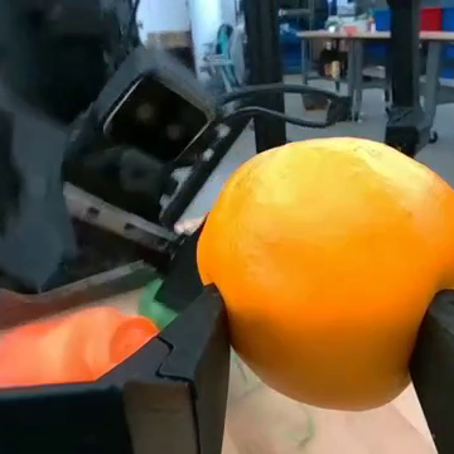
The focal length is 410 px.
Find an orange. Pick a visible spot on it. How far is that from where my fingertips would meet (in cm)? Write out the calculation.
Where the fingertips would meet: pixel (326, 302), depth ≈ 11.0 cm
Orange: pixel (337, 241), depth ≈ 8.6 cm
Forward = object depth - fingertip depth = 8.6 - 11.0 = -2.4 cm
Right of the fingertips ≈ 0.0 cm
Down from the fingertips ≈ -1.7 cm
Distance = sqrt(forward^2 + right^2 + down^2) = sqrt((-2.4)^2 + 0.0^2 + (-1.7)^2) = 2.9 cm
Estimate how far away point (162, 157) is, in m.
0.223
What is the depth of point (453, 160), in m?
2.916
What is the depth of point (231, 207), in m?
0.097
